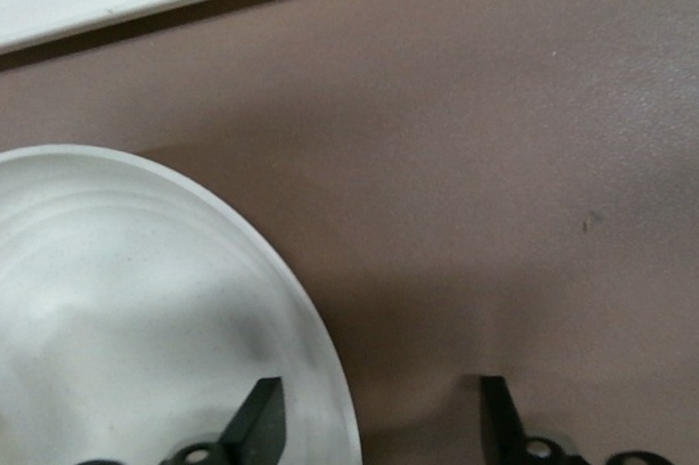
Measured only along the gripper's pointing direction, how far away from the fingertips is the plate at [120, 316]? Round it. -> 1 cm
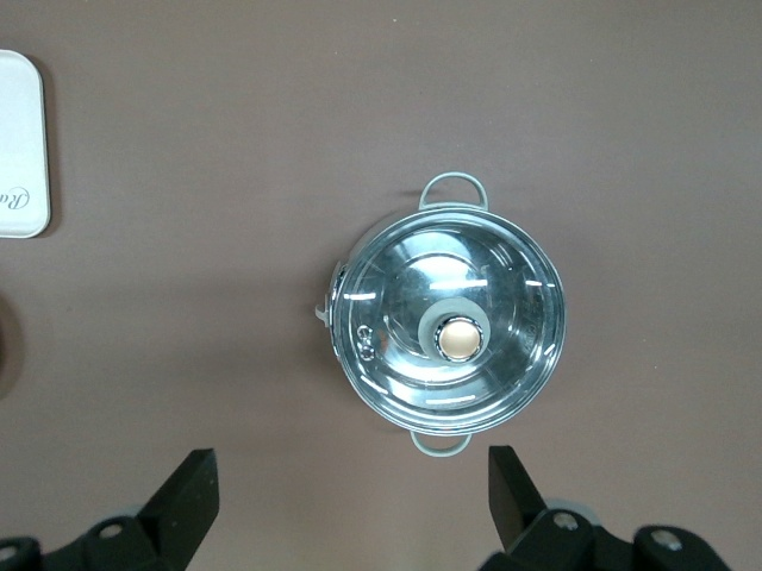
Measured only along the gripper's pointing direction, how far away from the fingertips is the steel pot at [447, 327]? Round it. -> 25 cm
